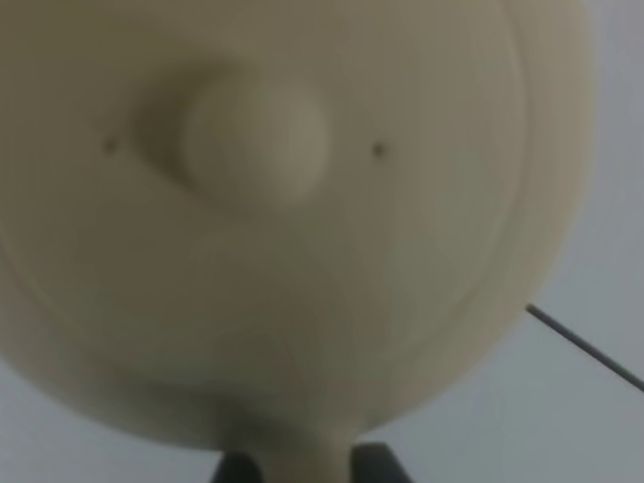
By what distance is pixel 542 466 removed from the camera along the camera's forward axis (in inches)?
11.47

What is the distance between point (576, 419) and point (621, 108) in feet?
0.325

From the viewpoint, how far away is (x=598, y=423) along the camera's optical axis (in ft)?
0.946

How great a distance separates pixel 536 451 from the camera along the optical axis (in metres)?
0.291

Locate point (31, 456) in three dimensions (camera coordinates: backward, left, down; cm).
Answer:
(-27.7, 9.3, 6.9)

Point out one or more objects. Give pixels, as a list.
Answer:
- knobbed lid (241, 133)

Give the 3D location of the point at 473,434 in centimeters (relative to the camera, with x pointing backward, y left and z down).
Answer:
(-29.5, -5.0, 6.4)

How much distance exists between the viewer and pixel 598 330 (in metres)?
0.287

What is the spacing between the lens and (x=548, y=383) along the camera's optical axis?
291mm

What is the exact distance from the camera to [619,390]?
0.287 m

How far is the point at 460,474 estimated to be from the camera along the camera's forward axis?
296 millimetres

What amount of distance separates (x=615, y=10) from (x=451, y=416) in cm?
13.9

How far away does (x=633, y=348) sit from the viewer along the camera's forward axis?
28.5cm
